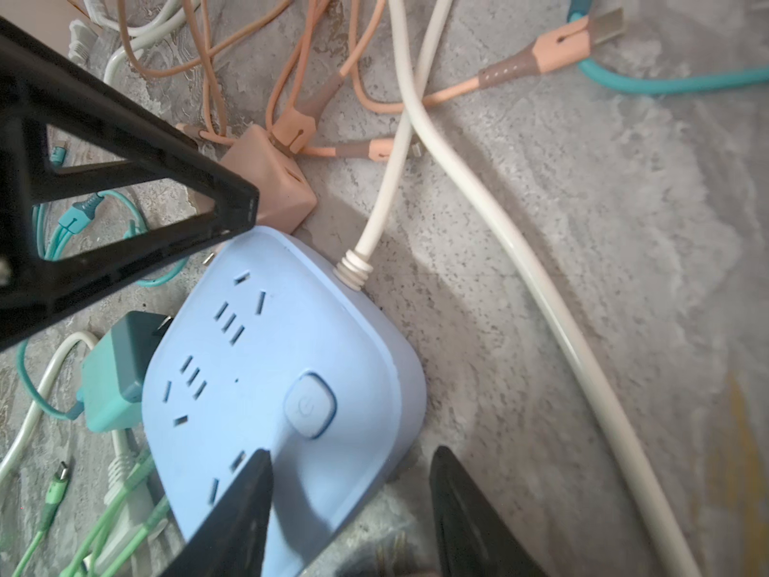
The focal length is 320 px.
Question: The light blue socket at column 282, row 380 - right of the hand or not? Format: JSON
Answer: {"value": false}

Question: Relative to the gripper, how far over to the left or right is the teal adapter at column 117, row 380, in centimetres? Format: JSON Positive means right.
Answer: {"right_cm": -10.7}

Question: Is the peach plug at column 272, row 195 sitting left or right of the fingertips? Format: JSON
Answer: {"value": "left"}

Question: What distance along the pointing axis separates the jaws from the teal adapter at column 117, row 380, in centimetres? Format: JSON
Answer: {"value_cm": 5.5}

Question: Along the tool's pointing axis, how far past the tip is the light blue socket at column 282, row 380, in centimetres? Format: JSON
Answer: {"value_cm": 1.7}

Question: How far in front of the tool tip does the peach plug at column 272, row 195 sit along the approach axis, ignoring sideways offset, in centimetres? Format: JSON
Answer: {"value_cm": 7.1}

